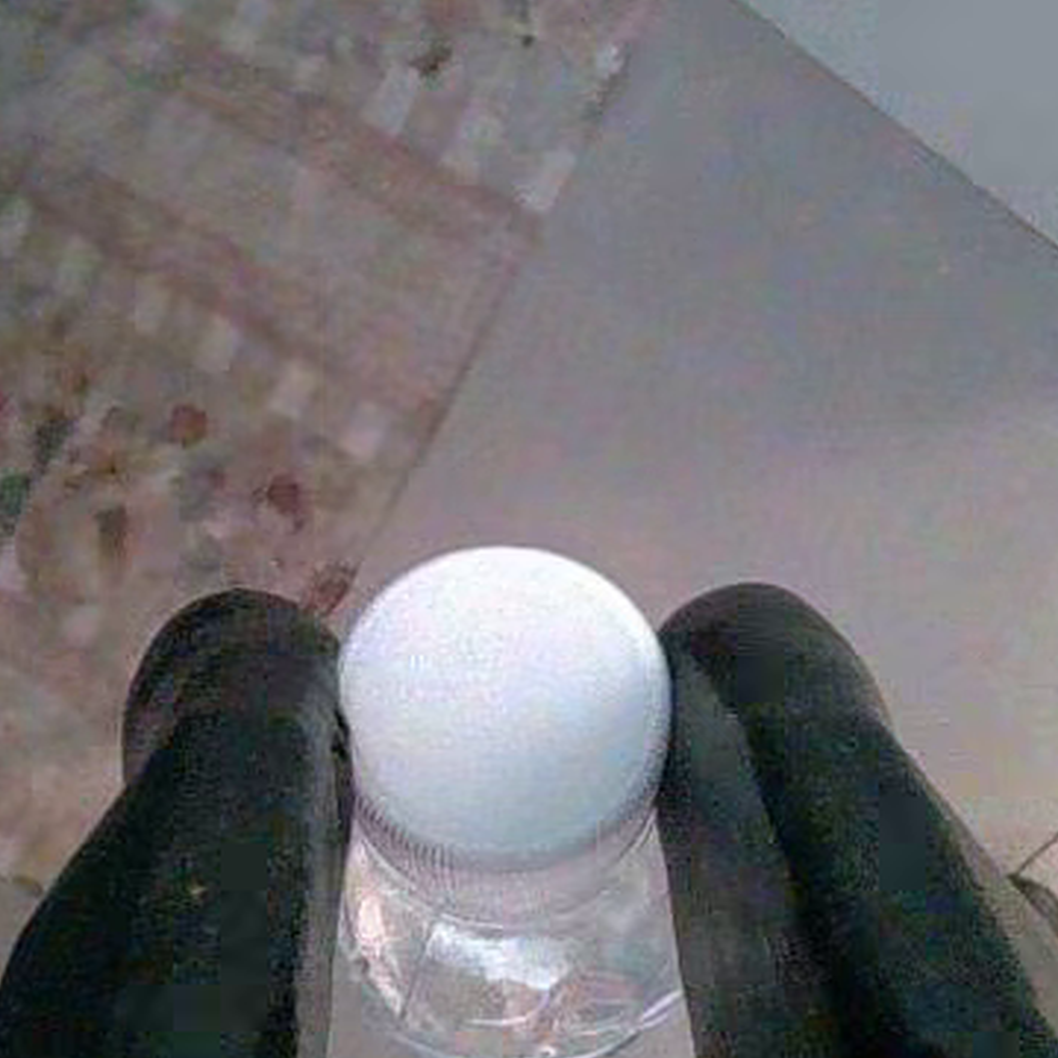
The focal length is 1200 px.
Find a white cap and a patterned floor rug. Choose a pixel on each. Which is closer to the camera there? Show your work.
White cap: pixel (504, 759), depth ≈ 9.2 cm
Patterned floor rug: pixel (163, 345), depth ≈ 68.2 cm
Compare the depths: 9.2 < 68.2
Answer: white cap
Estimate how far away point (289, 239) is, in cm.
65.9
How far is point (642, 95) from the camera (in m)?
0.60
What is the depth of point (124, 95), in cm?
67.6
